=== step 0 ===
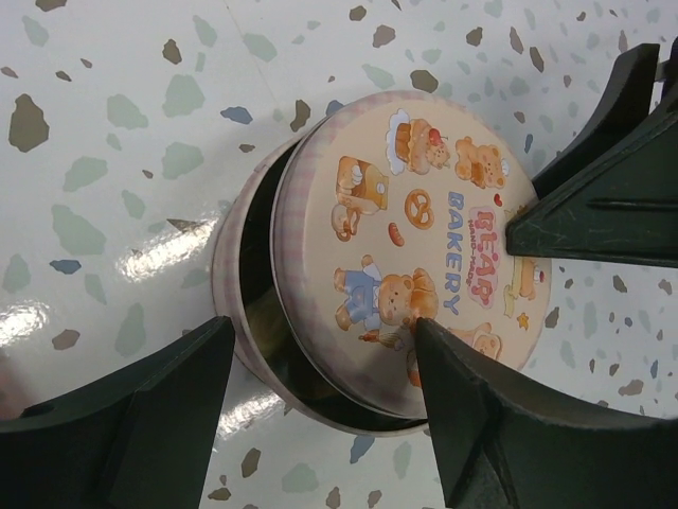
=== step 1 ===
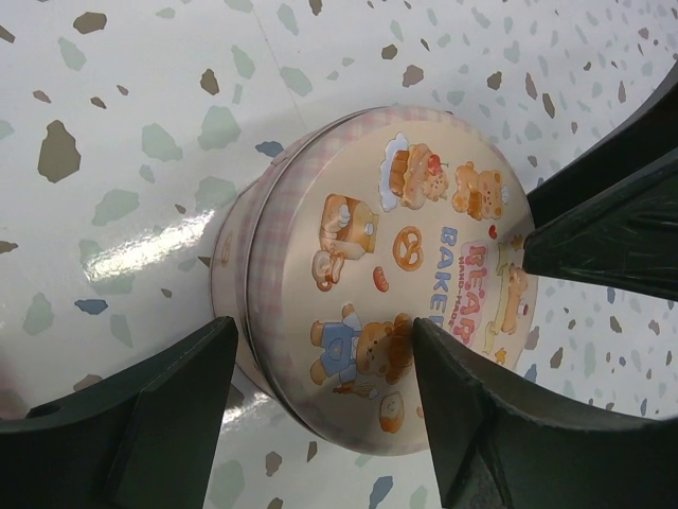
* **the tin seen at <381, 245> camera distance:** 142 mm.
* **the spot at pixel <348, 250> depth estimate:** 135 mm.
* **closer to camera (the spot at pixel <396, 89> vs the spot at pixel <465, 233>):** The spot at pixel <465, 233>.
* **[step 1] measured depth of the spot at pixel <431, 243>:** 154 mm.
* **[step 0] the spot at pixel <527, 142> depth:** 302 mm.
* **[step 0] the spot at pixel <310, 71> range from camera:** 235 mm.
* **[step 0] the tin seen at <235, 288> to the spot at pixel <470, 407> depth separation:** 44 mm.
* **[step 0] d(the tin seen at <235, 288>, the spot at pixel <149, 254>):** 84 mm.
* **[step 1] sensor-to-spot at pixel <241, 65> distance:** 206 mm.
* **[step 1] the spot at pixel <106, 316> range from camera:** 169 mm.
